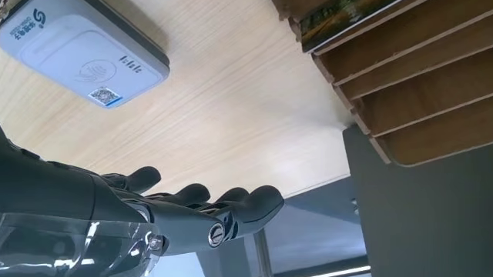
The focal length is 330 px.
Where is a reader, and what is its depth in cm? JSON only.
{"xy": [82, 52], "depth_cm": 26.3}
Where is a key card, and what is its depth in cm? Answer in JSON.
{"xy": [359, 6], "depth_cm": 14.8}
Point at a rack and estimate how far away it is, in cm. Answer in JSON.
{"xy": [430, 26], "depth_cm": 17.6}
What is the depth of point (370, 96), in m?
0.228
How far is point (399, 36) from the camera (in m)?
0.185
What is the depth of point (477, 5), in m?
0.164
